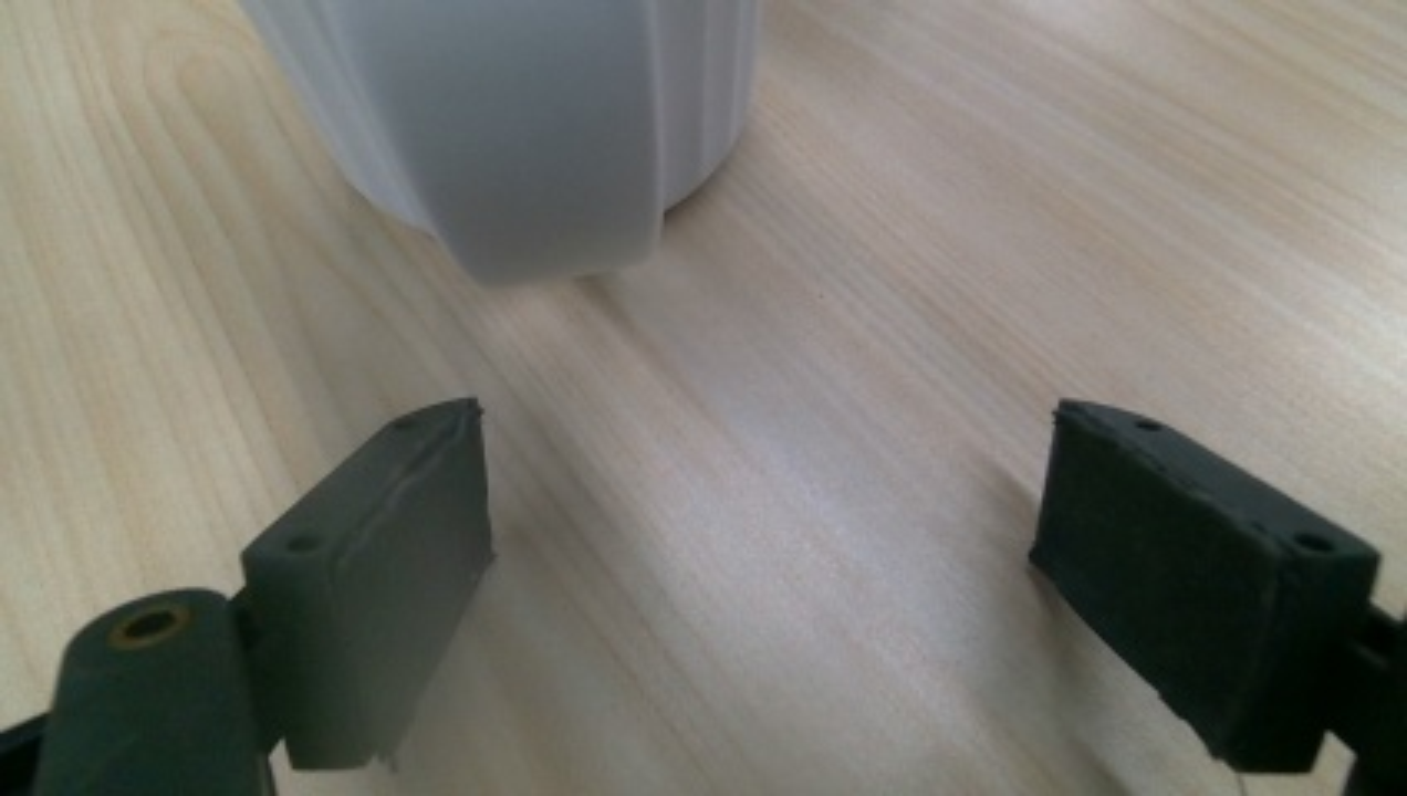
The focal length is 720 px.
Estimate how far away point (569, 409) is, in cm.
11.5
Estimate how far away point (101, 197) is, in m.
0.137
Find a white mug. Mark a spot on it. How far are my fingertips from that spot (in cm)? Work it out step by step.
Where the fingertips would meet: pixel (759, 439), depth ≈ 11.2 cm
White mug: pixel (525, 121), depth ≈ 5.2 cm
Ahead = object depth - fingertip depth = 5.2 - 11.2 = -6.0 cm
Right of the fingertips ≈ -2.2 cm
Down from the fingertips ≈ -2.7 cm
Total distance = √(ahead² + right² + down²) = √((-6.0)² + (-2.2)² + (-2.7)²) = 6.9 cm
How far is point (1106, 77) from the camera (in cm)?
15.2
